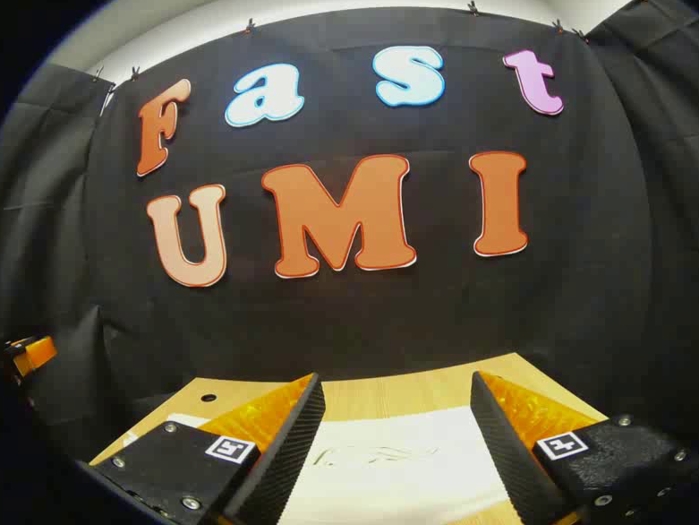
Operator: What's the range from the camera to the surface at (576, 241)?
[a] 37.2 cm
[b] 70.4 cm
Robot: b
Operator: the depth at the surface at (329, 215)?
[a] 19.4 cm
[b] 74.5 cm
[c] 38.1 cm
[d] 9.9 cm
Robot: b
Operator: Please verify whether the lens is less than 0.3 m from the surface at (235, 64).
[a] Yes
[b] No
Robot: b
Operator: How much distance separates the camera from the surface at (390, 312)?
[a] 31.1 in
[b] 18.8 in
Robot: a
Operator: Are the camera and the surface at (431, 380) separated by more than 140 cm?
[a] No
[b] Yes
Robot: a
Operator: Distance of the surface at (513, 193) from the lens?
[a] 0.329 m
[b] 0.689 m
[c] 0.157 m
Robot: b
